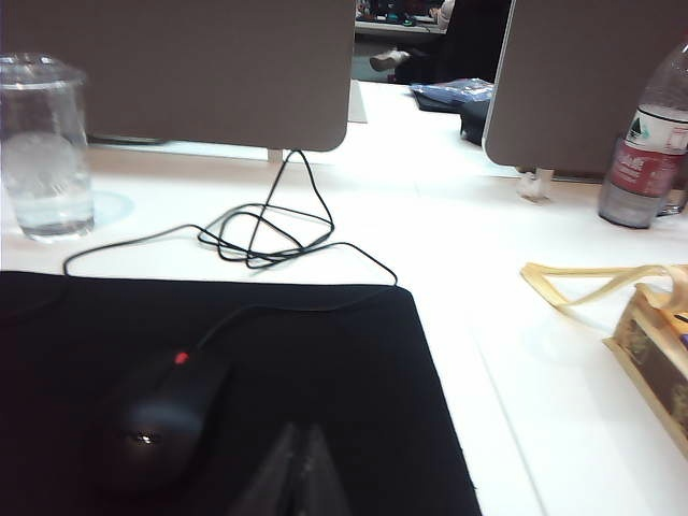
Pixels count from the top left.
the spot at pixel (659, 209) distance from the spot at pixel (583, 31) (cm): 24.0
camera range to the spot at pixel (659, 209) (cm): 59.0
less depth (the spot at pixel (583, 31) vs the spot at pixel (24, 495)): spot at pixel (24, 495)
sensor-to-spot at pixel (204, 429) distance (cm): 26.2
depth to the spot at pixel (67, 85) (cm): 41.3
